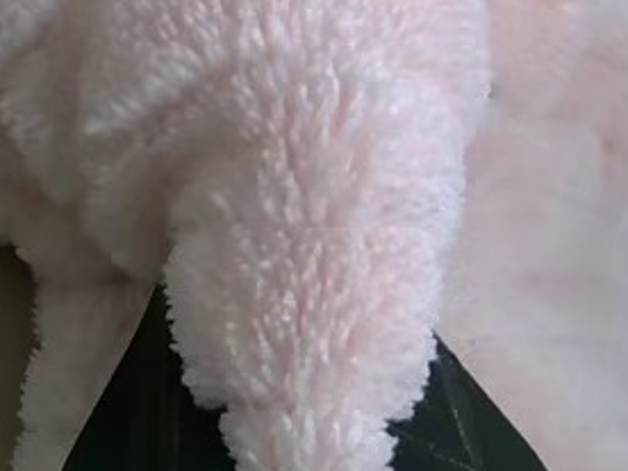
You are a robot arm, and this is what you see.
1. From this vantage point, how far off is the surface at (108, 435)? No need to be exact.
6 cm
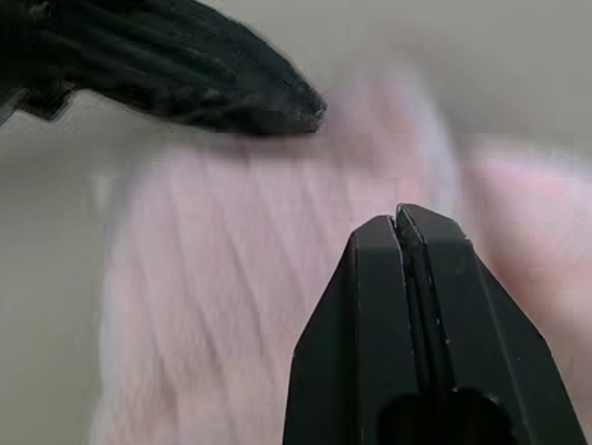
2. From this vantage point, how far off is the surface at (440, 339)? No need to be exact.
6 cm
